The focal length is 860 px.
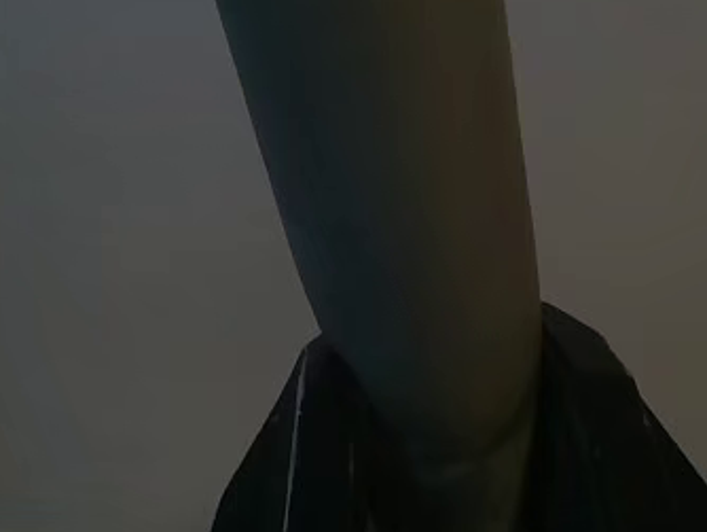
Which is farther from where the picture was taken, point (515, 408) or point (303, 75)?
point (515, 408)

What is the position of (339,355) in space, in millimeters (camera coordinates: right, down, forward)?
(-1, 8, 82)

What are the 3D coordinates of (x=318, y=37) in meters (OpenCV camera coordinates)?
(-0.003, -0.016, 0.060)

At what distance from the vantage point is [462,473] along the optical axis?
86mm

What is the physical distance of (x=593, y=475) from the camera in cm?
7.2

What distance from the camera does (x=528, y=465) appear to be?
0.09 m

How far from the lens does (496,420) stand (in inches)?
3.30

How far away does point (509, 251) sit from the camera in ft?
0.24

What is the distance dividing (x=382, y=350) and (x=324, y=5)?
32mm

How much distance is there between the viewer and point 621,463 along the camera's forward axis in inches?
2.88

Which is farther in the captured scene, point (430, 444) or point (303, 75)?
point (430, 444)

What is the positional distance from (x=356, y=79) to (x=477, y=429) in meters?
0.04

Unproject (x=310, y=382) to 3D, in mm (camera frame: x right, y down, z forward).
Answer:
(-4, 11, 82)

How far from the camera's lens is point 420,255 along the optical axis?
0.230 ft

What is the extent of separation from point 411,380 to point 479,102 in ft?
0.09

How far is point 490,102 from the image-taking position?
0.215 ft

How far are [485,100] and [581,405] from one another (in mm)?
30

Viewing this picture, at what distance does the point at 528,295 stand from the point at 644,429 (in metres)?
0.01

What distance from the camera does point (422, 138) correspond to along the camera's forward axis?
6.4 cm
